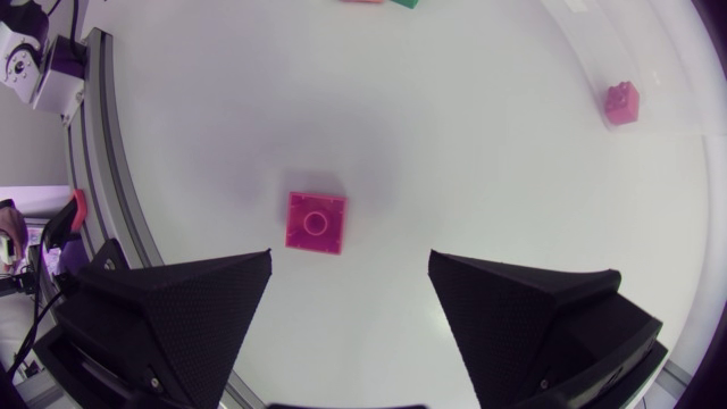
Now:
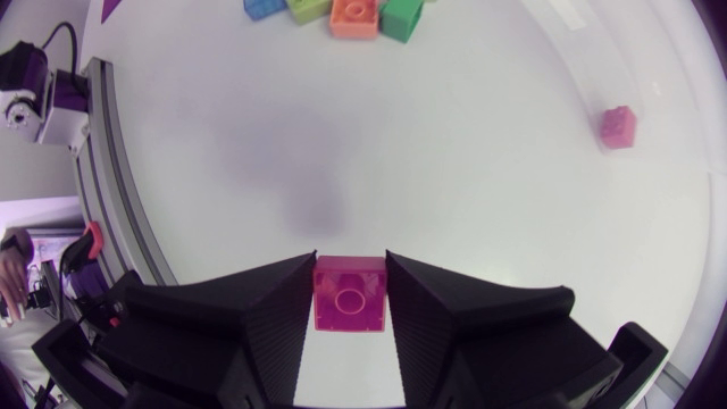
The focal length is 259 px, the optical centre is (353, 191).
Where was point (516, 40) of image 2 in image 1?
[521, 20]
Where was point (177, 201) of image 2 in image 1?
[167, 175]
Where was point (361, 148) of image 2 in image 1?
[368, 114]
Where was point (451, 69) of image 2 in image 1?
[459, 42]
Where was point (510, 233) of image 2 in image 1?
[524, 209]
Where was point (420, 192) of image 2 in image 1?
[431, 161]
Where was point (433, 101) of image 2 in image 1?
[442, 70]
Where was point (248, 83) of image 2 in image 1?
[250, 51]
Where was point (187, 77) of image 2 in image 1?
[187, 49]
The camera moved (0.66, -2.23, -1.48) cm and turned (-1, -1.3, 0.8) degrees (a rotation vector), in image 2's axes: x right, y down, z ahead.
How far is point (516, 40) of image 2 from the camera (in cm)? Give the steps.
In image 1: (521, 20)
Lens distortion: too large to triangulate
Depth ~ 15.5 cm
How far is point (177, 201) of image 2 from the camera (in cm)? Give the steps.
In image 1: (167, 175)
Lens distortion: too large to triangulate
Depth ~ 18.5 cm
